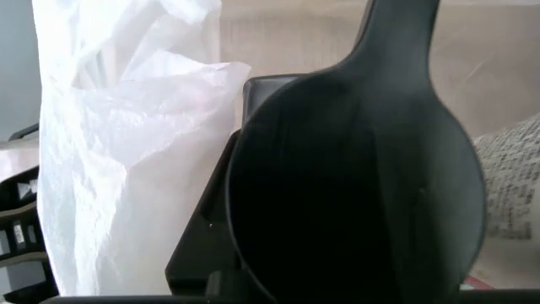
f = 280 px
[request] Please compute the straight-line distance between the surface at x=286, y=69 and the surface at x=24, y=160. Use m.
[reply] 0.804
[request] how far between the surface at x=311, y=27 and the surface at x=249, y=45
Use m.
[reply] 0.044
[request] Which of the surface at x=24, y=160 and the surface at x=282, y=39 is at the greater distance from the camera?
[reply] surface at x=24, y=160
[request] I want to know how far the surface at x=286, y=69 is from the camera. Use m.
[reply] 0.186
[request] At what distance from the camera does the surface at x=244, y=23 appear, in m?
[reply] 0.186
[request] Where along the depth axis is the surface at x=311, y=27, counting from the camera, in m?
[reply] 0.187
